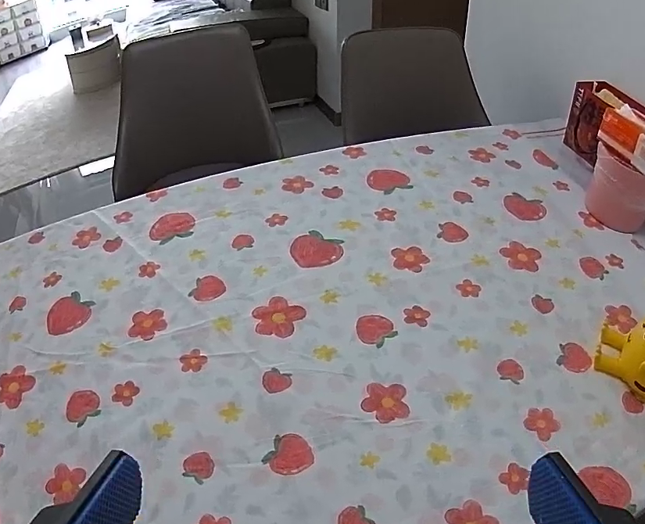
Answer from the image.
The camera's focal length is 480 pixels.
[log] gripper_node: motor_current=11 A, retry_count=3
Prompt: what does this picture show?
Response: a table covered with a white cloth printed with red strawberries and flowers, with two dark chairs behind it and a few items along the right side.

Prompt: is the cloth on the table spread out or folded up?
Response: it's spread out over the table.

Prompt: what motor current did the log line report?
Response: 11 A

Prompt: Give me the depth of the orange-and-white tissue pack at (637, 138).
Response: 25.4 inches

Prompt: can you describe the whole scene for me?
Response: a table with a fruit and flower patterned cloth fills most of the view, with a pink container, some red and orange packaging and a yellow object at the right. two dark chairs stand at the far side, with a room and a light-coloured rug behind them. two blue ridged gripper tips poke in at the bottom.

